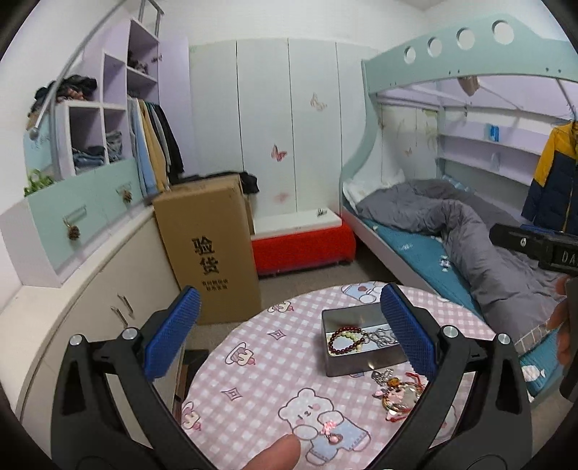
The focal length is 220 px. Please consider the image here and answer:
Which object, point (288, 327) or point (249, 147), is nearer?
point (288, 327)

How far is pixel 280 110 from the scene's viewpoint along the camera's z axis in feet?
5.016

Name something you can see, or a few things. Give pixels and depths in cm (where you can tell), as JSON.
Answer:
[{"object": "red bracelet", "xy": [343, 342]}, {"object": "tin", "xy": [361, 363], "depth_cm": 26.8}]

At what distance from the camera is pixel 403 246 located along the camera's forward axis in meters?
1.131

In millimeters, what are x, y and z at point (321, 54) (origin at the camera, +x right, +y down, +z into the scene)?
(241, -1332, 1390)

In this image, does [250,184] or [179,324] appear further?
[250,184]

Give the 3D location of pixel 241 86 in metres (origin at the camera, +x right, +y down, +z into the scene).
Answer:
(-0.368, -1.011, 1.401)

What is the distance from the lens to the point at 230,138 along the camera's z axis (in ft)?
5.051

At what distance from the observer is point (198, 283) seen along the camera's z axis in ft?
3.724

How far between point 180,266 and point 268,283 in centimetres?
71.9

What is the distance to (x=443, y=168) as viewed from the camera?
1.913 metres

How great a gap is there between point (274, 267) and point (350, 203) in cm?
75.5

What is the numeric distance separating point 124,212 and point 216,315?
0.809m

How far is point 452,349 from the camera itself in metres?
0.052

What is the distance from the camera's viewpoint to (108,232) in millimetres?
699

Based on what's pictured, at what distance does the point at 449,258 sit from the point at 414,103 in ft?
4.909

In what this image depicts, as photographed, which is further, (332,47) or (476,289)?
(332,47)

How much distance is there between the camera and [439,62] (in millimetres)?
727
